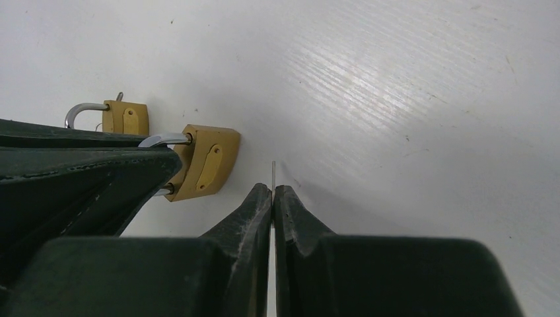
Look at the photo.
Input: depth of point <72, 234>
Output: about 11.4 cm
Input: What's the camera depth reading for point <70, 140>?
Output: about 11.6 cm
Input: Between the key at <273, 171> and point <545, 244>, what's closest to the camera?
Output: point <545, 244>
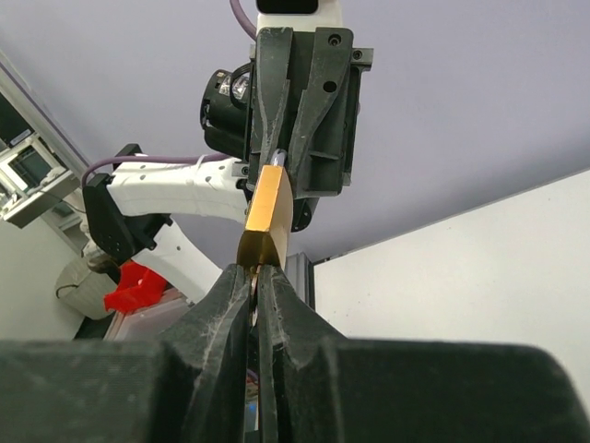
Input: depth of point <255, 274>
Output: about 12.8 cm
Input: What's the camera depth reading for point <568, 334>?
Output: about 53.3 cm
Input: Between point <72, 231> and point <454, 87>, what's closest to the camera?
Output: point <454, 87>
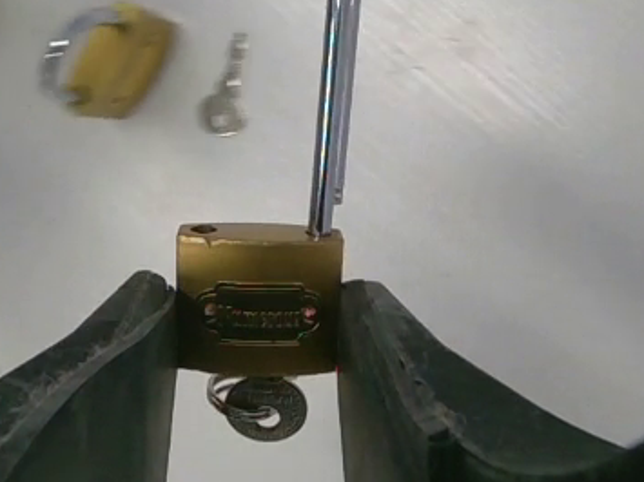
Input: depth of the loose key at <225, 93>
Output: about 32.1 cm
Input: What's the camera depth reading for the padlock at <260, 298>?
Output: about 13.9 cm
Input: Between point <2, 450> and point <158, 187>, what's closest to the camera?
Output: point <2, 450>
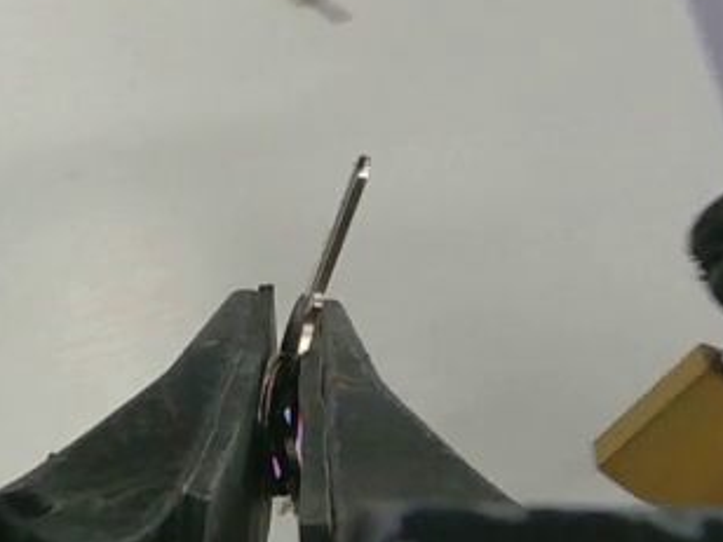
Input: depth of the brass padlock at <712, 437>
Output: about 17.9 cm
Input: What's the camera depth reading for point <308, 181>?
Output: about 46.0 cm
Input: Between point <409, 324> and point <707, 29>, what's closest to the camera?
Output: point <409, 324>
